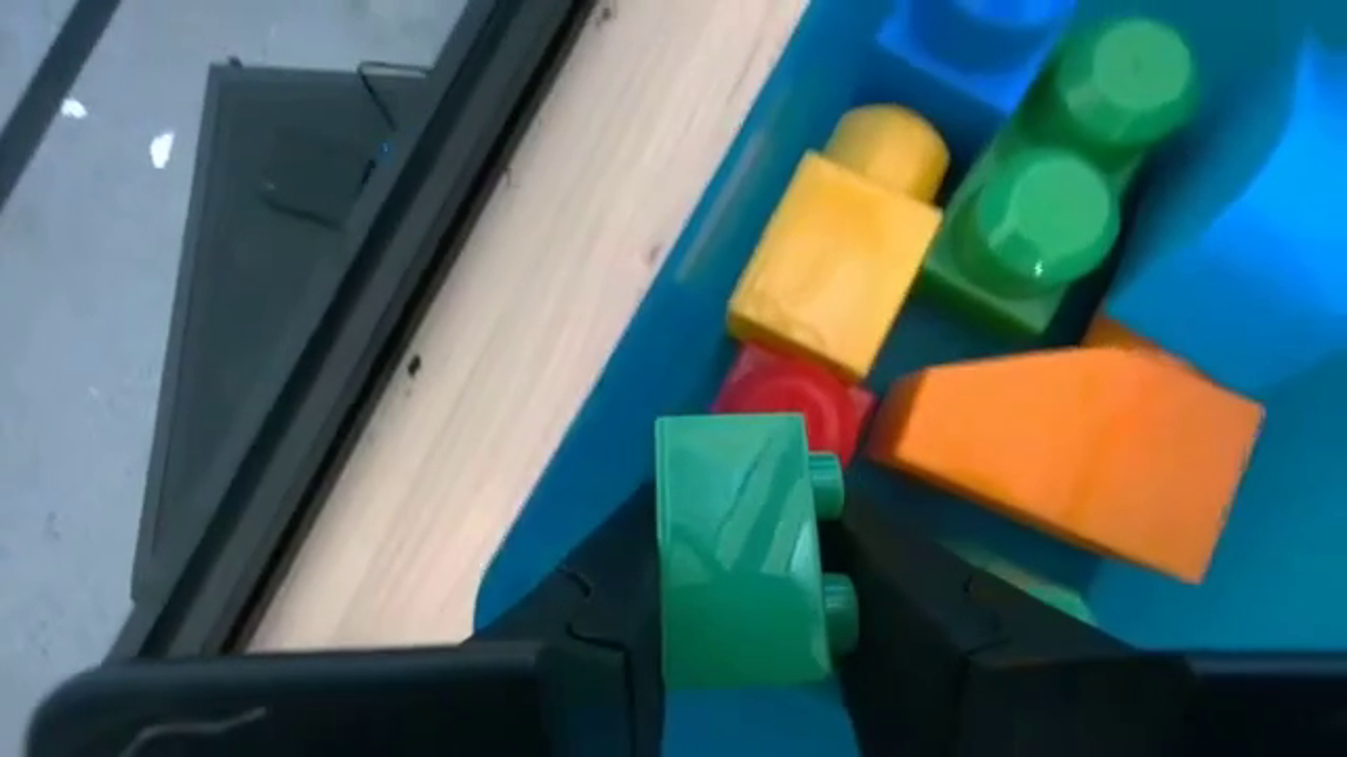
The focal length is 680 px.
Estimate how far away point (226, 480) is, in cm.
15.3
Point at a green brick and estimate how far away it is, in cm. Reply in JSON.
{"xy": [741, 551], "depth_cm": 7.9}
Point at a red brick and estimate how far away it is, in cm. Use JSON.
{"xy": [790, 396], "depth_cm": 12.9}
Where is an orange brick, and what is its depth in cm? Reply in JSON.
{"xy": [1074, 446], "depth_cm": 12.8}
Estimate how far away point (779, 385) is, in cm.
13.0
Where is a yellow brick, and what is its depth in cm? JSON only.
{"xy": [840, 259], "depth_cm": 13.4}
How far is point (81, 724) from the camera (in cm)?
3.6
